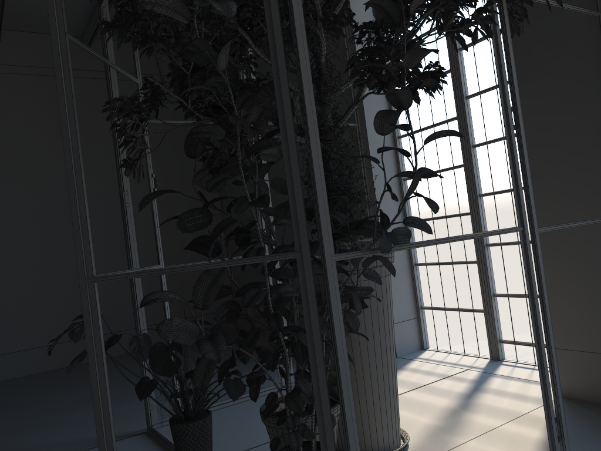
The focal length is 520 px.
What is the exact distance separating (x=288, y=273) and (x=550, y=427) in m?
1.40

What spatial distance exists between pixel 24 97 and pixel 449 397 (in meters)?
6.14

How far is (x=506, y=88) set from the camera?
92.9 inches

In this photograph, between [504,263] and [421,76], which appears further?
[504,263]

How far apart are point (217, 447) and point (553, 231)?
2.50 meters

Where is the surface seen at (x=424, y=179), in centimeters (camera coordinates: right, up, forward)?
(117, 43, 492)

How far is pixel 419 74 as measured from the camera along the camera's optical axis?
8.16ft

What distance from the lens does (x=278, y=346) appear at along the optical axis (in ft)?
8.49

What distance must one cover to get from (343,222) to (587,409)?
6.42 feet

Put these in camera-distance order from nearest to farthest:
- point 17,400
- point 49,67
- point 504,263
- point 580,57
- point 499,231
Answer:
point 499,231
point 580,57
point 504,263
point 17,400
point 49,67

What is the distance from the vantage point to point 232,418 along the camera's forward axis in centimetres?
374

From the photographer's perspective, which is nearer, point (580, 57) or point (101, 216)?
point (580, 57)

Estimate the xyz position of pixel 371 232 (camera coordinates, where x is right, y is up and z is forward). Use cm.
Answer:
(33, -3, 242)

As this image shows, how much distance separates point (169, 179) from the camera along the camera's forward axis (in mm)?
7537

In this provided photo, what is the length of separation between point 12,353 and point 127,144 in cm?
503

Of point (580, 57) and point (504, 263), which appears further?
point (504, 263)

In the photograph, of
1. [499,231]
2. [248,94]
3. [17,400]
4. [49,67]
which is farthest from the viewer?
[49,67]

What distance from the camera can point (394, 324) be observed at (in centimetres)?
495

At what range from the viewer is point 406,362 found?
15.4 ft

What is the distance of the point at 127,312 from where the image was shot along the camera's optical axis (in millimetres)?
7051

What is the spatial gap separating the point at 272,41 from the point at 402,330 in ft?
12.4

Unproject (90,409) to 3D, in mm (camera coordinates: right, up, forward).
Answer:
(-1810, -1582, 4491)

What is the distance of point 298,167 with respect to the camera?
5.70ft
